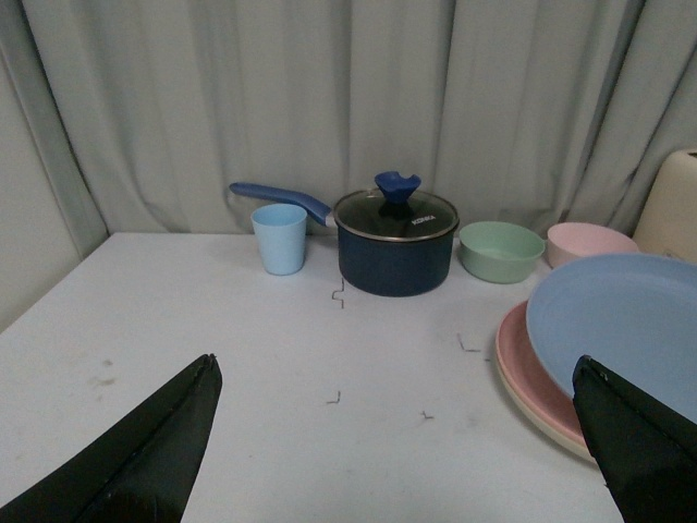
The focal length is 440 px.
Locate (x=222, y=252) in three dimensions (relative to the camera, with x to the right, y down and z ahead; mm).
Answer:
(-196, -24, 679)

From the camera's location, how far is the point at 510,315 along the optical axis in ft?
1.582

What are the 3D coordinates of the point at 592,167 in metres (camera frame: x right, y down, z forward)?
(0.360, -0.147, 0.633)

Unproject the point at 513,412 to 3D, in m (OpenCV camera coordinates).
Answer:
(0.158, 0.138, 0.413)

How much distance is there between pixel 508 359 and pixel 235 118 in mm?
471

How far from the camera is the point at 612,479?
0.286 ft

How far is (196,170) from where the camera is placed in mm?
646

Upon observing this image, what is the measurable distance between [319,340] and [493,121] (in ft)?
1.229

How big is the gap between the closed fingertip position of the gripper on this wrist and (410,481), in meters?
0.299

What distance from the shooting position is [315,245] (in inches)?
27.53

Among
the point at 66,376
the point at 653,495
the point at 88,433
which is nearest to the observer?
the point at 653,495

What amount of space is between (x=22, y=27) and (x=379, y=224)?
0.509m

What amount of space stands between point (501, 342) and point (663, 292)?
0.592ft

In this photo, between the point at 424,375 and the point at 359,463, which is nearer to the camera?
the point at 359,463

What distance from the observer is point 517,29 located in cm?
52.2

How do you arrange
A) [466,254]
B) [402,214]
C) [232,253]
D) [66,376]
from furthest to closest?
1. [232,253]
2. [466,254]
3. [402,214]
4. [66,376]

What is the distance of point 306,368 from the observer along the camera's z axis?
46.4 cm

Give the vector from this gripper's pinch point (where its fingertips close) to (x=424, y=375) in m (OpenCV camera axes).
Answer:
(0.071, 0.091, 0.354)

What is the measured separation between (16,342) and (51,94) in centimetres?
33.5

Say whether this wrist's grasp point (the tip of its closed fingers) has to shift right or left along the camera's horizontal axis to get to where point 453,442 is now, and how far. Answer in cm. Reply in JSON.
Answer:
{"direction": "right", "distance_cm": 8.5}

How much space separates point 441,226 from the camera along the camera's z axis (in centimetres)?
55.4

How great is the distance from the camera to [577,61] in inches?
21.84

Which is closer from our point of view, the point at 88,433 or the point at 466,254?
the point at 88,433

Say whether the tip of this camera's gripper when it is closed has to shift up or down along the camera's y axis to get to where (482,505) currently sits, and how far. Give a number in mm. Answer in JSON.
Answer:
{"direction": "down", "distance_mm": 164}

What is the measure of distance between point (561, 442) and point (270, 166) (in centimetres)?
50.2

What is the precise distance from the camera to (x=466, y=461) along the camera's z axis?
369 millimetres
